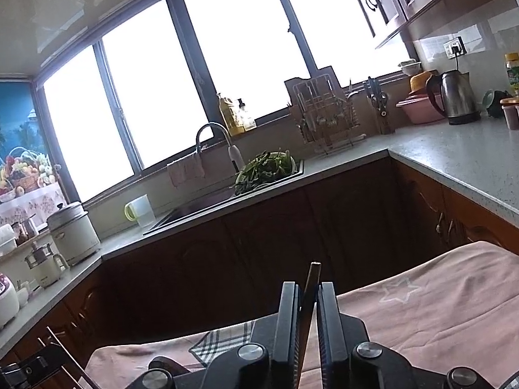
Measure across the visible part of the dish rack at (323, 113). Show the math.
Real size: about 30.3 cm
Opposite edges: (295, 121), (352, 101)
Size in pixels = sqrt((352 - 295)^2 + (121 - 101)^2) = 60 px
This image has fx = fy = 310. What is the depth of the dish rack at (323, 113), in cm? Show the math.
Distance from the camera = focal length * real size / size in pixels = 310 * 30.3 / 60 = 156.6 cm
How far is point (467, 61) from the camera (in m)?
1.178
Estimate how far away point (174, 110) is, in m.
1.855
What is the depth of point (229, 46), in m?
1.742
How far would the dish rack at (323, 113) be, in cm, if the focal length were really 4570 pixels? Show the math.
Distance from the camera = focal length * real size / size in pixels = 4570 * 30.3 / 60 = 2307.8 cm
